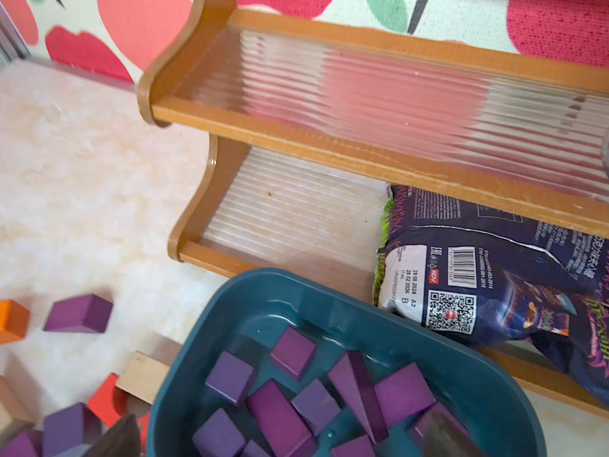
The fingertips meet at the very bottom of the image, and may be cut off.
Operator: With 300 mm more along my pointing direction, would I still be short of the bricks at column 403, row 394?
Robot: Nope
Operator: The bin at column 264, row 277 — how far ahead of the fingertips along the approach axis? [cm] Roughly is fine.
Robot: ~18 cm
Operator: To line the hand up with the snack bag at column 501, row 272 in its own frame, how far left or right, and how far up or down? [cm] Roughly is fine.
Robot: Right by 17 cm / down by 5 cm
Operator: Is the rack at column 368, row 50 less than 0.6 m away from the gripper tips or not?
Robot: Yep
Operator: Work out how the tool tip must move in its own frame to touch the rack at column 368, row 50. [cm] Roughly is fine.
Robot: Right by 7 cm / up by 9 cm / forward by 26 cm
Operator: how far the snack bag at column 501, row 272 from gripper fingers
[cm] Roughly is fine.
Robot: ~24 cm
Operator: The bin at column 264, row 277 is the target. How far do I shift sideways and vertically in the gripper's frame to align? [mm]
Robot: Left by 13 mm / down by 68 mm
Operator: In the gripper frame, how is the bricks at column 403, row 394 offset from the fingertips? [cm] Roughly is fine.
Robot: Right by 10 cm / down by 13 cm / forward by 13 cm
